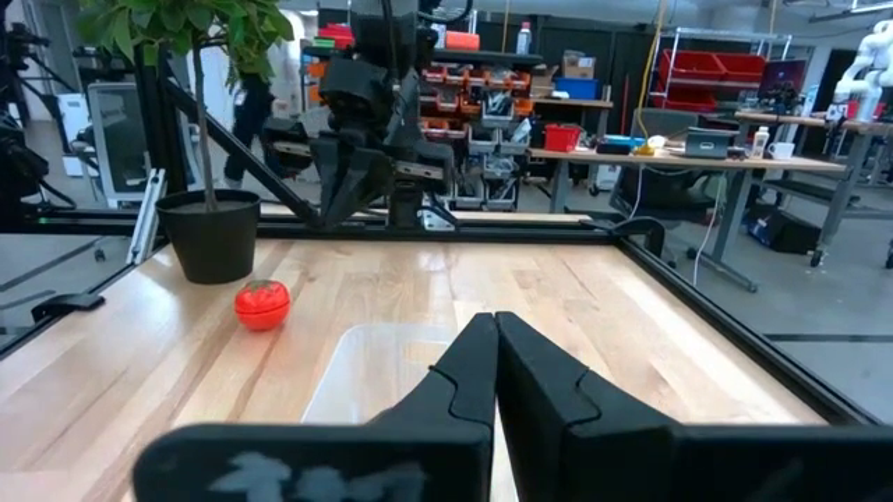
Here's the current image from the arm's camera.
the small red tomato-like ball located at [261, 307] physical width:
0.05m
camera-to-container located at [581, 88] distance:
3.68m
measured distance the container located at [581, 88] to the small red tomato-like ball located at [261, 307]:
3.74m
